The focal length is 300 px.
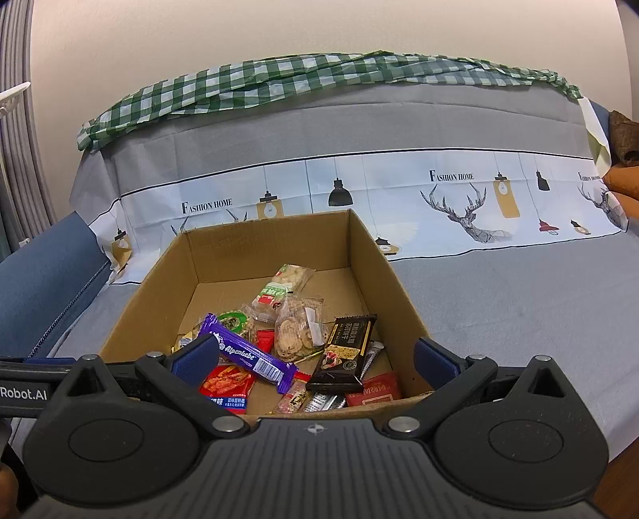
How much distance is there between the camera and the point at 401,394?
0.255 meters

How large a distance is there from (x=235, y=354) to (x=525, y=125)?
969mm

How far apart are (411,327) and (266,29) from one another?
0.882 metres

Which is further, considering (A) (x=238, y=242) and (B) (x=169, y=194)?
(B) (x=169, y=194)

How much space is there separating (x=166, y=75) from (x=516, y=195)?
1.078 meters

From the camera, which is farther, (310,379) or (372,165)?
(372,165)

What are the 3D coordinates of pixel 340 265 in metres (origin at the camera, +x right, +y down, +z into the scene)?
(0.041, -0.005, 0.504)

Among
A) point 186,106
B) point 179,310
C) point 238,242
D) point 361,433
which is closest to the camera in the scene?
point 361,433

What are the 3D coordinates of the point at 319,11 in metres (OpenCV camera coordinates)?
(0.008, -0.758, 0.638)

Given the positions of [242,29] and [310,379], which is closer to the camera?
[310,379]

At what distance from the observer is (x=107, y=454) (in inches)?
1.51

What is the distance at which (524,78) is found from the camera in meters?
0.622

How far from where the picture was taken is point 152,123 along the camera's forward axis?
60.6 centimetres

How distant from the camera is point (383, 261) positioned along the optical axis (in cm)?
31.1

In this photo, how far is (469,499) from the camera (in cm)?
3.3

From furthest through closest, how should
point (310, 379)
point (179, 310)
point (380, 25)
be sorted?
point (380, 25)
point (179, 310)
point (310, 379)

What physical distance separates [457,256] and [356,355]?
1.248 feet

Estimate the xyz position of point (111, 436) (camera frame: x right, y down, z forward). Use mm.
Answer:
(-42, 35, 43)

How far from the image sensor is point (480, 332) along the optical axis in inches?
14.52

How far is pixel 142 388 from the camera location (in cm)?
7.8

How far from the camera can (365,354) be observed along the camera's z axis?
0.979 ft

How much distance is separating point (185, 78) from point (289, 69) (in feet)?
0.911

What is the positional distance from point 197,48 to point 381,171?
0.664 meters
